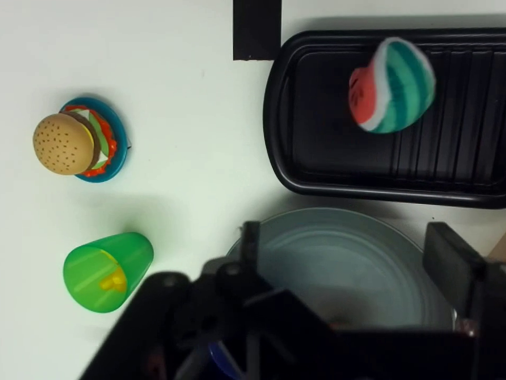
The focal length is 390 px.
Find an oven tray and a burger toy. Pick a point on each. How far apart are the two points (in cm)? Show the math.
Oven tray: at (340, 153), depth ≈ 40.1 cm
Burger toy: at (72, 142), depth ≈ 40.2 cm
Gap across the image ≈ 27.9 cm
Depth gap = 40.2 − 40.1 = 0.1 cm
Distance = √(gap across the image² + depth gap²) = √(27.9² + 0.1²) = 27.9 cm
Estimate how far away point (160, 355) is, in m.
0.088
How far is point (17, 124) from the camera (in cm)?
48.9
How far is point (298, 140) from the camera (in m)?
0.407
